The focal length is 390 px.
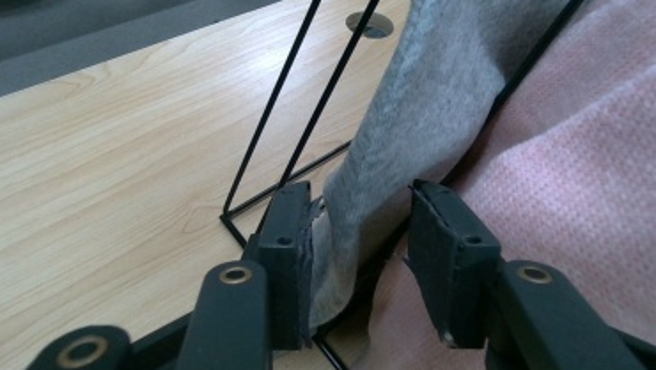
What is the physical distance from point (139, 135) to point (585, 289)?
278mm

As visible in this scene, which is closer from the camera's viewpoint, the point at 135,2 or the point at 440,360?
the point at 440,360

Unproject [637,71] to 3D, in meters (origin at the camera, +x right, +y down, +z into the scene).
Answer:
(0.067, -0.024, 0.084)

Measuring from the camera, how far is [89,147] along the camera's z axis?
0.265 m

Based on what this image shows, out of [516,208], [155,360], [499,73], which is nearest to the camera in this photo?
[155,360]

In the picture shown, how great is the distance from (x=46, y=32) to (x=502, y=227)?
63.19 inches

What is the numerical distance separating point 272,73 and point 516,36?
0.243 metres

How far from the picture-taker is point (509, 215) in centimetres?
9.3

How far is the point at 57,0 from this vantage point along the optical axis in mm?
1370

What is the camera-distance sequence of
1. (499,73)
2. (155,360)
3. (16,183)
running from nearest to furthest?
(155,360)
(499,73)
(16,183)

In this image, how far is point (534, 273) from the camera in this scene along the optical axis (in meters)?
0.069

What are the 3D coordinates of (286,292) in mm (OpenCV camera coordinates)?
(-8, 21, 75)

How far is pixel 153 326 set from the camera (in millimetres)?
198

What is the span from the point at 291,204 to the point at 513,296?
51 millimetres

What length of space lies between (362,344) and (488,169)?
0.467 feet

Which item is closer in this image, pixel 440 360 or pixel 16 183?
pixel 440 360

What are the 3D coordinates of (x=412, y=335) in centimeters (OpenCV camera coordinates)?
(2.9, 5.2, 13.1)

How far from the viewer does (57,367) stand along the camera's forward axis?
0.169 ft

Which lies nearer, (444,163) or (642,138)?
(642,138)

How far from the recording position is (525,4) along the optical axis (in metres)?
0.116

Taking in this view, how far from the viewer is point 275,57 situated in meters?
0.347

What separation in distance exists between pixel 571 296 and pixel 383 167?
5.3 cm

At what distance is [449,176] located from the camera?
11.9 cm
